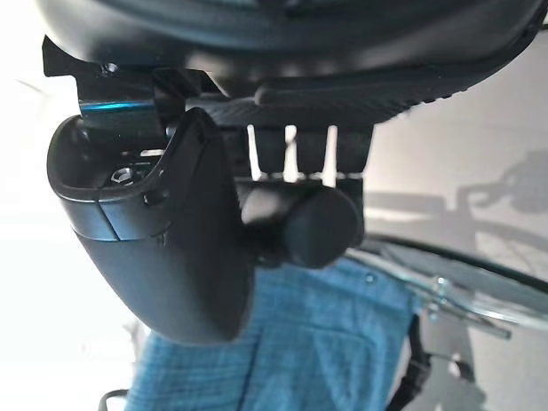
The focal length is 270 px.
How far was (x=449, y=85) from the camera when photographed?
2.42 inches

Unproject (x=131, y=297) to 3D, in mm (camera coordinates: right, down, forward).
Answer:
(-38, 25, 72)

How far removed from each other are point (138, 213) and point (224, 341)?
5.4 centimetres

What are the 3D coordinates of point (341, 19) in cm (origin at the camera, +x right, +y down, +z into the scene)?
(1.1, -3.1, 4.6)

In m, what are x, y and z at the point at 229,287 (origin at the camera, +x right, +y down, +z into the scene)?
(-0.014, 0.025, 0.081)

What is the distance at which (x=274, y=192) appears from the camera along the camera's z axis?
0.347 ft

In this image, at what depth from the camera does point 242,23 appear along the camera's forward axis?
45mm

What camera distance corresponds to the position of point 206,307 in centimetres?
7.5

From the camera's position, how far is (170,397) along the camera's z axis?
0.562ft

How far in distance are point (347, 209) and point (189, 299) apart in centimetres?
6.4

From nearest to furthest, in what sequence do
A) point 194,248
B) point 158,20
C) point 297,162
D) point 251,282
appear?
point 158,20
point 194,248
point 251,282
point 297,162

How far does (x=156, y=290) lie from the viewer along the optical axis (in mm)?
69

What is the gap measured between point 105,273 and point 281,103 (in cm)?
6.1

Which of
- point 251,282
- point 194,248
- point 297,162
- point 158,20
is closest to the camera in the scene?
point 158,20

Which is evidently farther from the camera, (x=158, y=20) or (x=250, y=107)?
(x=250, y=107)

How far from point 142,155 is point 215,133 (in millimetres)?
21

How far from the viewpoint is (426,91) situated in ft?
0.207

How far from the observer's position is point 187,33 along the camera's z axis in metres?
0.046

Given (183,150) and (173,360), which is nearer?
(183,150)

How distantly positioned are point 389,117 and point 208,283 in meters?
0.073

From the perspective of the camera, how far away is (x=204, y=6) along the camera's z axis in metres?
0.043

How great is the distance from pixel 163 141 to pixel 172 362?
168 mm

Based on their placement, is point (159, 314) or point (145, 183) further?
point (159, 314)
